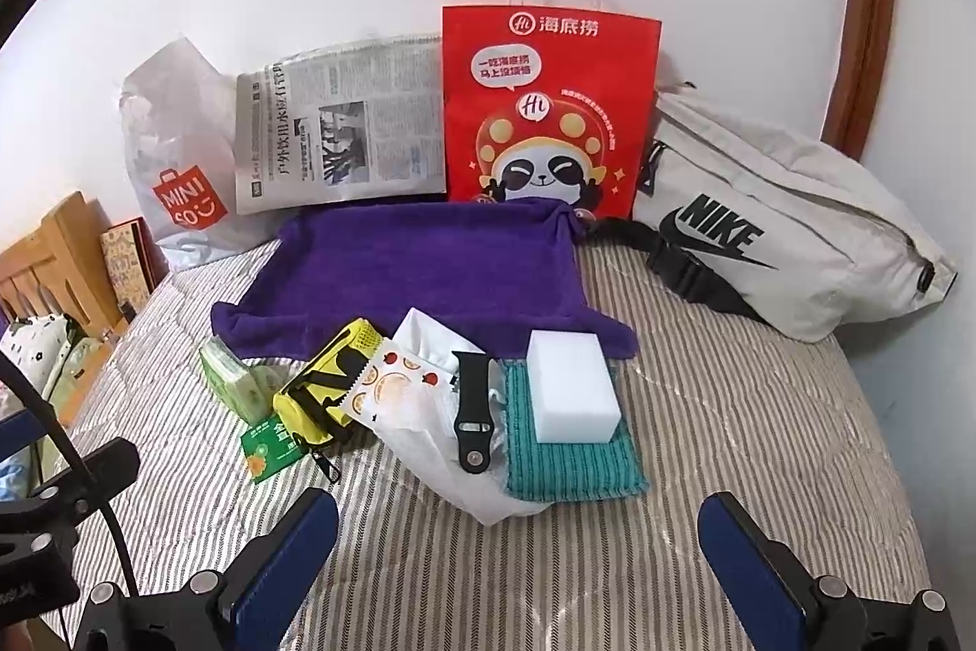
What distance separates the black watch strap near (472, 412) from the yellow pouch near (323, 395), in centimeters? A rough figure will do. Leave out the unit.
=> 11
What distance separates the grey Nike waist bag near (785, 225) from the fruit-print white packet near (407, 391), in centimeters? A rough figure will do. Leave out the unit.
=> 38
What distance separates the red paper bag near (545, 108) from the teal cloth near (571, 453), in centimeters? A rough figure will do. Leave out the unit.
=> 36
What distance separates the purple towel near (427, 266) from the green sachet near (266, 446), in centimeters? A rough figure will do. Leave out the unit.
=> 25
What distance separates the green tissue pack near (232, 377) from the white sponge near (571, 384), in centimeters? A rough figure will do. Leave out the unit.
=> 26
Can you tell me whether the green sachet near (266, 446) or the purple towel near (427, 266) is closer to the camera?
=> green sachet
